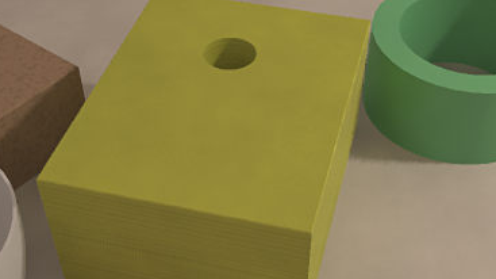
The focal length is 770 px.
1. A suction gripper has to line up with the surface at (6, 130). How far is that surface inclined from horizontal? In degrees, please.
90°
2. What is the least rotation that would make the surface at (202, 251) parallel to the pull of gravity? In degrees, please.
0°
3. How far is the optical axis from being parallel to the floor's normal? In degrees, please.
48°
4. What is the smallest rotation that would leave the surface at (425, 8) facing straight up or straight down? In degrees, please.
90°
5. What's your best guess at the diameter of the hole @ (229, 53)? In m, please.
0.026 meters
